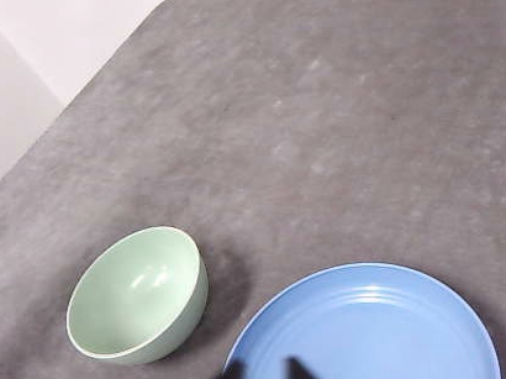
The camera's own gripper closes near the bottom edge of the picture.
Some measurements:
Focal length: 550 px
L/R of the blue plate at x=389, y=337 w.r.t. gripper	Right.
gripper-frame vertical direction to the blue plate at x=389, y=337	Down.
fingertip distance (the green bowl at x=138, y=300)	17.7 inches.
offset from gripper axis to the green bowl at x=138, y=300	4.9 inches left, then 7.2 inches down.
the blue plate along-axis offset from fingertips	10.1 inches.
